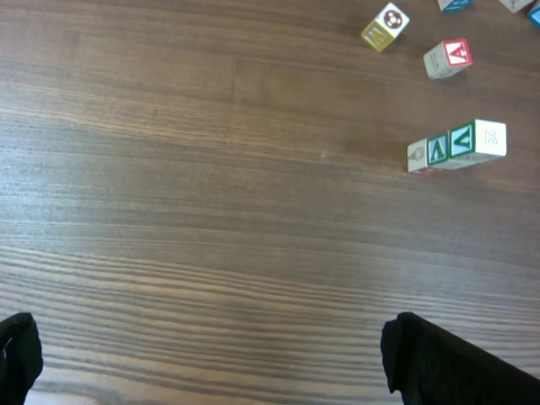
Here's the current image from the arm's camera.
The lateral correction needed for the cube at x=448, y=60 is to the right.
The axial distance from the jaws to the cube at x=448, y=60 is 35 centimeters.
